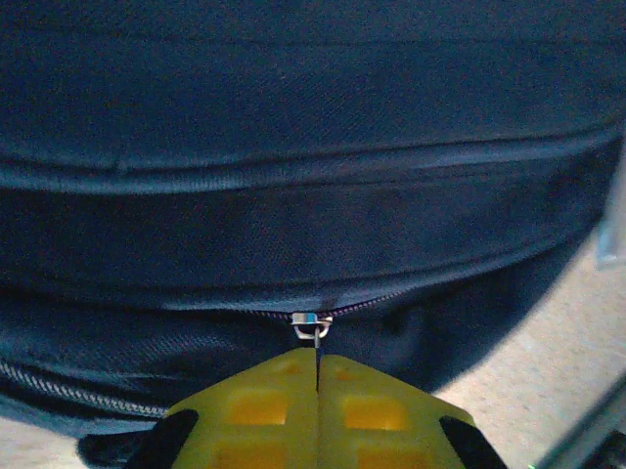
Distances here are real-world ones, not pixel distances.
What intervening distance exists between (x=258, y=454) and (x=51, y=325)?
0.294 ft

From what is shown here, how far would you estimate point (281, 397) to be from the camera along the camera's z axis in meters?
0.07

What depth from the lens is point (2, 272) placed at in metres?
0.11

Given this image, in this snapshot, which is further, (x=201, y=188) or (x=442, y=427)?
(x=201, y=188)

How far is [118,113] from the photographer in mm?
113

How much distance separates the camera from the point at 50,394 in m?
0.12

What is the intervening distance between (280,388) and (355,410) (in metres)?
0.01

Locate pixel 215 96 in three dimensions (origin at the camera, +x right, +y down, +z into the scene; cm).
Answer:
(-3.1, -4.4, 12.1)

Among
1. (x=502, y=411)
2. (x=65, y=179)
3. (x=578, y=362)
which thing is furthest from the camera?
(x=578, y=362)

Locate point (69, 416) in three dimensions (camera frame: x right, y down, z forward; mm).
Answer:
(-81, 61, 125)

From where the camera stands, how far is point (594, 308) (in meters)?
0.34

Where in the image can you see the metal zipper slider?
(313, 325)

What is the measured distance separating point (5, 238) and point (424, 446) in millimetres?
127

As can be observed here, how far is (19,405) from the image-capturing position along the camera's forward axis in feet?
0.40

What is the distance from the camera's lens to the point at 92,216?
0.388ft

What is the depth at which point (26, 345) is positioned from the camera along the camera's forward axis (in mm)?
112

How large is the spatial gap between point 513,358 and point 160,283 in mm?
269
